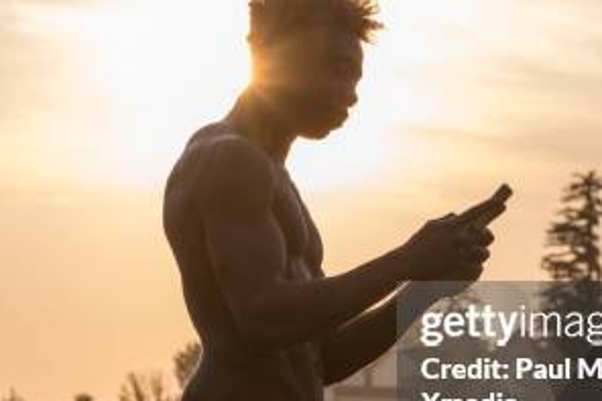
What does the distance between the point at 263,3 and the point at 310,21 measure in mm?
114

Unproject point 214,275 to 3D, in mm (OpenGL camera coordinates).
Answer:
(-186, -162, -5271)

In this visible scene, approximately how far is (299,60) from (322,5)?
0.42 ft

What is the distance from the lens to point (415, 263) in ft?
16.4

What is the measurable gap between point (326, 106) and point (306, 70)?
0.09 m

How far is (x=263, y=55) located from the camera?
534cm

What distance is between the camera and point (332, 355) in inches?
227

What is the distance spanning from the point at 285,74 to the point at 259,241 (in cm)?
39

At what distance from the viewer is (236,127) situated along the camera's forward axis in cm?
539

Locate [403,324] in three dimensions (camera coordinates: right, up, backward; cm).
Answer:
(24, -28, -561)

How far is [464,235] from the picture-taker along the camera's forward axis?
507cm

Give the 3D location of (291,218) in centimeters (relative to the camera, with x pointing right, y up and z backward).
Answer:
(-2, -4, -534)

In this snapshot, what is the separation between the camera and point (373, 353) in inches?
226

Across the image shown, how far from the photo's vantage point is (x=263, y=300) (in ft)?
16.5

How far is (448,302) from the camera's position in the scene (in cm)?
579

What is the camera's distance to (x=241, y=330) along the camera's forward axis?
5.11 m

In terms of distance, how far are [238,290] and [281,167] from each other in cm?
41

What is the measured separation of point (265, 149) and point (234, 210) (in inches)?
9.6
